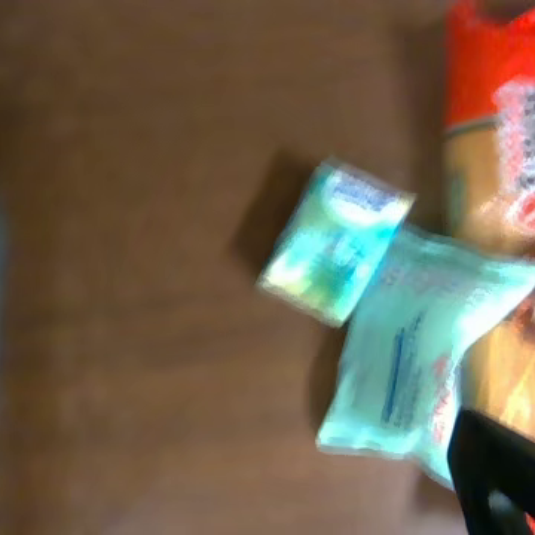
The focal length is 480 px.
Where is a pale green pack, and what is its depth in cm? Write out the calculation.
Position in the image: (443, 292)
Opposite edges: (378, 453), (466, 250)
Apparent size = √((466 − 378)² + (453 − 250)²) = 221 px
Real size ≈ 11.5 cm
Depth = focal length × real size / apparent size = 480 × 11.5 / 221 = 25.0 cm
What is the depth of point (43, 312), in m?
0.293
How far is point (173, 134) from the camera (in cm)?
29.1
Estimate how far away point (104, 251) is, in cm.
29.2
